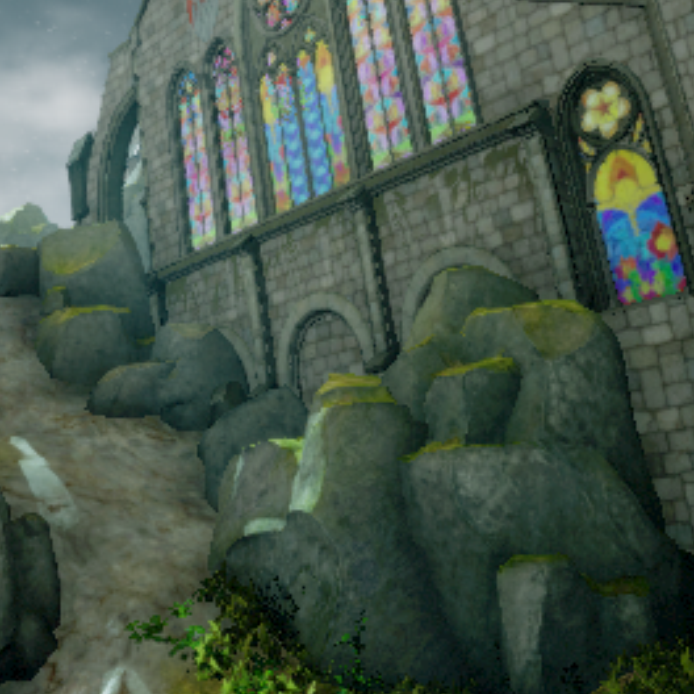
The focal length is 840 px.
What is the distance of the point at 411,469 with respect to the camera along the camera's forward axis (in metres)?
16.1

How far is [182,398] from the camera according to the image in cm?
2494

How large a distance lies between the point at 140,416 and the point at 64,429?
6.84 ft

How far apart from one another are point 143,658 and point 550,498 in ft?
24.8

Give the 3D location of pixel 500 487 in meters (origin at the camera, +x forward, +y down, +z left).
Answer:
(15.08, 2.26, -2.69)

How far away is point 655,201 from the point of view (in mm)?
22440

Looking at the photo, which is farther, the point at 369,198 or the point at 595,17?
the point at 369,198

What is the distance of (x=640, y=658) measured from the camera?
527 inches

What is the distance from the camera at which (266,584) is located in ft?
58.8

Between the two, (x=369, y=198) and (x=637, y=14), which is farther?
(x=369, y=198)

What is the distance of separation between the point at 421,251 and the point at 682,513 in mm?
8563

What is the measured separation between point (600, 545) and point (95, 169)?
995 inches

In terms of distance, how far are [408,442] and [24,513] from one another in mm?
7304

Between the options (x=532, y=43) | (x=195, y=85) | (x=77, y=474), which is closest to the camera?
(x=532, y=43)

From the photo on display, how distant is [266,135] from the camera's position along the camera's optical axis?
26.0 m

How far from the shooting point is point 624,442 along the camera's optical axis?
15.5 metres

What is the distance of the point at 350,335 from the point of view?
23.4 meters

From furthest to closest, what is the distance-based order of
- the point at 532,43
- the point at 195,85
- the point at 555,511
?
the point at 195,85 > the point at 532,43 > the point at 555,511

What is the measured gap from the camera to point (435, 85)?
41547 mm

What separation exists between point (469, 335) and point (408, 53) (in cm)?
852

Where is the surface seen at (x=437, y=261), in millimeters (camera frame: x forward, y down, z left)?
(20617, -2202, -2279)

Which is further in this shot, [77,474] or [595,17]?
[77,474]

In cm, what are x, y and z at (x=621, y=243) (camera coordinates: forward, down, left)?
(2013, -260, -677)
